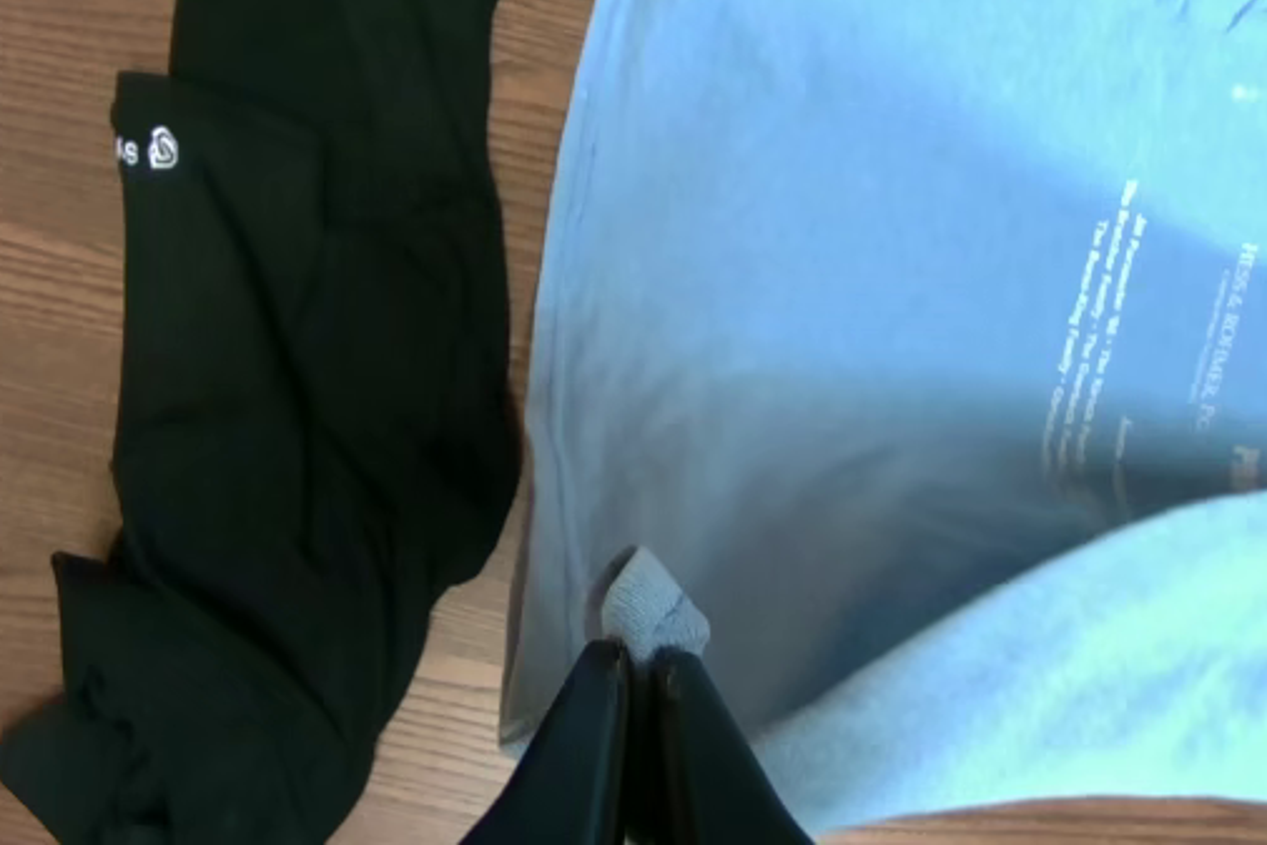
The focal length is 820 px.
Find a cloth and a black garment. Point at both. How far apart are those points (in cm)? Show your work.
Cloth: at (992, 284), depth: about 37.6 cm
Black garment: at (319, 460), depth: about 36.9 cm
Offset across the image: about 31.9 cm
Depth offset = 37.6 - 36.9 = 0.7 cm
Straight-line distance = sqrt(offset across the image^2 + depth offset^2) = sqrt(31.9^2 + 0.7^2) = 31.9 cm
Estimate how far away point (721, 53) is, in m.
0.36
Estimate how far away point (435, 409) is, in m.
0.38
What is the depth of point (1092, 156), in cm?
36.9
